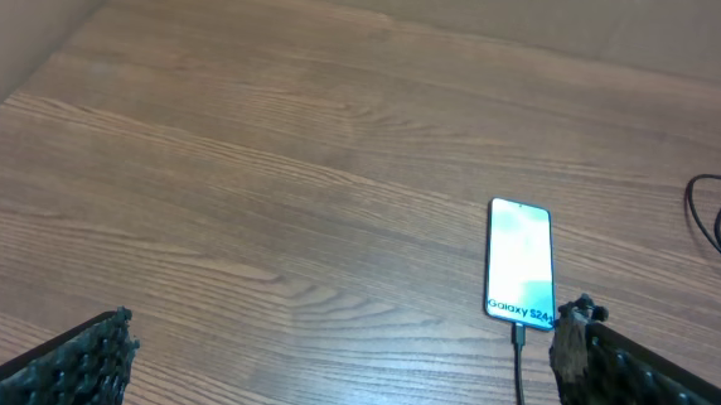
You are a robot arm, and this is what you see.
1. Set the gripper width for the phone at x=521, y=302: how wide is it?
7.7 centimeters.
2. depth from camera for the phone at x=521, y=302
45.4 centimeters.
